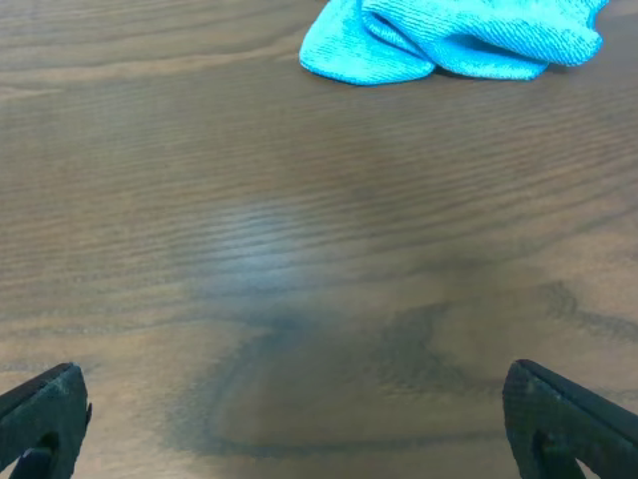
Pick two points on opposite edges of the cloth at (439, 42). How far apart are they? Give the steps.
Physical size: about 16.6 cm
Endpoints: (303, 42), (601, 42)
Apparent size = 601 - 303 = 298 px
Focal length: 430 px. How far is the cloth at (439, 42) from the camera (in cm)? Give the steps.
Distance = focal length * physical size / apparent size = 430 * 16.6 / 298 = 24.0 cm
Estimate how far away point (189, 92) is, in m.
0.267
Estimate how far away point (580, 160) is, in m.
0.235
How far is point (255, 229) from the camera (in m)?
0.217
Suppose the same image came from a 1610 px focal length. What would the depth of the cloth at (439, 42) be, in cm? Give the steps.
Distance = focal length * physical size / apparent size = 1610 * 16.6 / 298 = 89.7 cm
